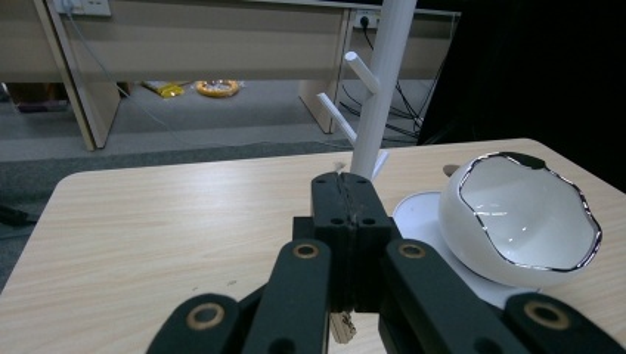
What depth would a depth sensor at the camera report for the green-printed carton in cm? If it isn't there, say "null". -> null
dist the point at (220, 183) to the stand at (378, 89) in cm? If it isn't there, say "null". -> About 26.7 centimetres
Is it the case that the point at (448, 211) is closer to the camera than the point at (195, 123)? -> Yep
